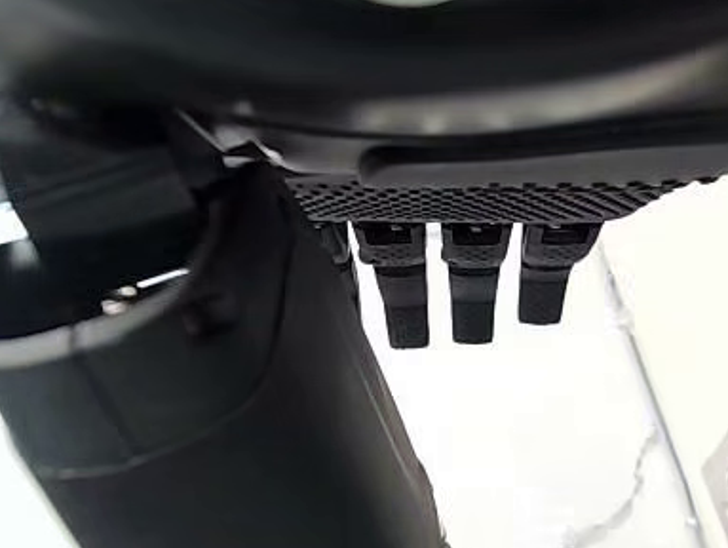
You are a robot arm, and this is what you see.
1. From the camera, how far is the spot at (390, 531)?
70 millimetres
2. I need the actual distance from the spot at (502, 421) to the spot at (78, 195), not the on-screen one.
524 millimetres
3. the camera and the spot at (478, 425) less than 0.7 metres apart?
yes
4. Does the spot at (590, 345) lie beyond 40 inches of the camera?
no
